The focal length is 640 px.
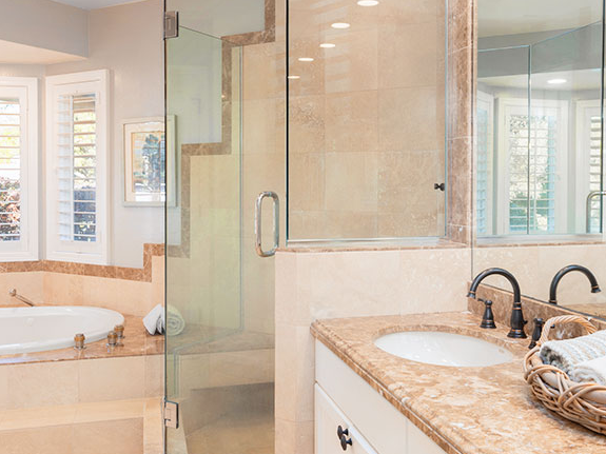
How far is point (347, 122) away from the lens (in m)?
2.64

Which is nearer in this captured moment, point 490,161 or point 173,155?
point 490,161

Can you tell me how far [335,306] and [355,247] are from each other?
0.21m

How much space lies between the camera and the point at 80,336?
351 cm

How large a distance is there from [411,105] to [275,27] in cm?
61

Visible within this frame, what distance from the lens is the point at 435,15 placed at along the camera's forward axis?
2485 mm

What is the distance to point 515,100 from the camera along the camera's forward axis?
6.65 ft

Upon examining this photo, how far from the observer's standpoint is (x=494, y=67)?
213 cm

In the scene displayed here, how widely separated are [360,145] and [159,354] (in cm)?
165

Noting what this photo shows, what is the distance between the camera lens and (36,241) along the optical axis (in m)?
4.71

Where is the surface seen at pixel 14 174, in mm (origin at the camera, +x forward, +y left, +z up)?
(4678, 2043, 368)

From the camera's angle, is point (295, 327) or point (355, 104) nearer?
point (295, 327)

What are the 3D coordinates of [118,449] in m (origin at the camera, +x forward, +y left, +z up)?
(3.13, 0.90, -1.09)

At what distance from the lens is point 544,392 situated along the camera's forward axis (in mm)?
1076

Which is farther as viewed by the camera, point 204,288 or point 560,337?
point 204,288

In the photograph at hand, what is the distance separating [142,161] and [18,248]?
1179 mm

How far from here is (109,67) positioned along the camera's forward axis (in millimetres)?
4503

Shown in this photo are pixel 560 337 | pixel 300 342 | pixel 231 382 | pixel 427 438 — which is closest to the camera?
pixel 427 438

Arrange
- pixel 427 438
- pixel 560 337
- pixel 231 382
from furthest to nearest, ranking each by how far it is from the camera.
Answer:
1. pixel 231 382
2. pixel 560 337
3. pixel 427 438

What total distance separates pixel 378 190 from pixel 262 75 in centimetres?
64

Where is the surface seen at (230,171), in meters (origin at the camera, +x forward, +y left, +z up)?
(2.60, 0.29, 0.22)

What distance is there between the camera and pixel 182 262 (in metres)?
2.70

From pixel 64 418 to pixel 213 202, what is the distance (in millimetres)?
1393
